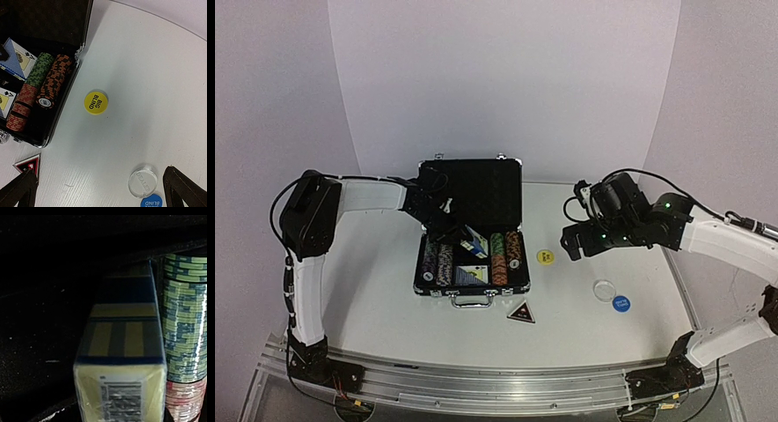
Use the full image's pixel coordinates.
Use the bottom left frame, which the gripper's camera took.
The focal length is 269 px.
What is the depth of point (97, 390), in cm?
5.7
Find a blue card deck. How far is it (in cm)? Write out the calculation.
Position in the image: (120, 390)
Edges: (73, 370), (166, 370)
Size in the image = 166 − 73 = 93 px
True size ≈ 2.0 cm
Depth = focal length × true size / size in the image = 269 × 2.0 / 93 = 5.8 cm
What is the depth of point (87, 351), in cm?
6.0
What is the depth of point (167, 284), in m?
0.142
